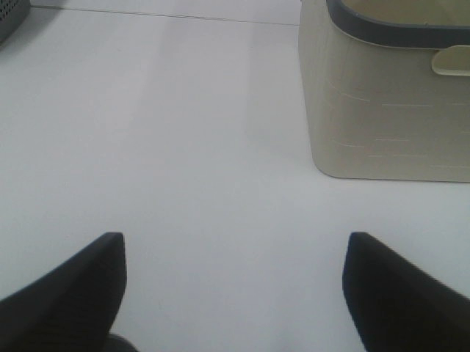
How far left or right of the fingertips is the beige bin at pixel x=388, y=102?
147 millimetres right.
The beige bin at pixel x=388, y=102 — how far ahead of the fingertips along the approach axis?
235 millimetres.
